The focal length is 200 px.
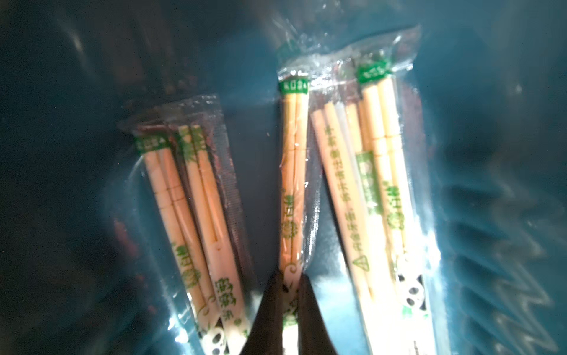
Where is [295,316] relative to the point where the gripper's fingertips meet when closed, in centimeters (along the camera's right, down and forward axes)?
(0.4, 0.6, -1.3)

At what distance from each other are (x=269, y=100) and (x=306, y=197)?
0.127 feet

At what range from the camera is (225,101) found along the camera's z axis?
7.5 cm

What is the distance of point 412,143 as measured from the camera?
0.260 ft

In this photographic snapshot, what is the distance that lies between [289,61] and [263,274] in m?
0.082

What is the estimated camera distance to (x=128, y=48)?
7.3 centimetres

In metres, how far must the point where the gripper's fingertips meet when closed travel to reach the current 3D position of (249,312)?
0.020

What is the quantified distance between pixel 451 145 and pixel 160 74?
0.112 meters

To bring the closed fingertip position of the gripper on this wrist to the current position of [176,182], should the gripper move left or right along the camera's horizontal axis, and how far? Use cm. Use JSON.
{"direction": "left", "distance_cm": 4.4}

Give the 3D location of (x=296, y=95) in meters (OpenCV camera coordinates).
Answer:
(0.004, -0.026, 0.073)

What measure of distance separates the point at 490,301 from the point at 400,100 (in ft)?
0.271

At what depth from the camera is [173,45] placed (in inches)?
2.89

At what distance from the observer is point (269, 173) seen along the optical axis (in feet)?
0.264

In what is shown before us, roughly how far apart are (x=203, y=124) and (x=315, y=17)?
54 mm

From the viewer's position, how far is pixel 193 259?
0.083 m

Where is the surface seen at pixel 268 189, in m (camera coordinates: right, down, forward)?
(-0.007, 0.007, 0.082)

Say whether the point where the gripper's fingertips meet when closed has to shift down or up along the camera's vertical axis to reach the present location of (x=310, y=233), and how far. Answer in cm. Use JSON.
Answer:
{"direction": "up", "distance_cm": 2.6}

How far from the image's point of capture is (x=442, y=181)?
0.259 feet

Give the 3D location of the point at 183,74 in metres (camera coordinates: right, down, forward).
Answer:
(-0.039, -0.035, 0.076)

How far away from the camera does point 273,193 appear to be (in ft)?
0.268

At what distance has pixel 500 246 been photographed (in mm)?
70
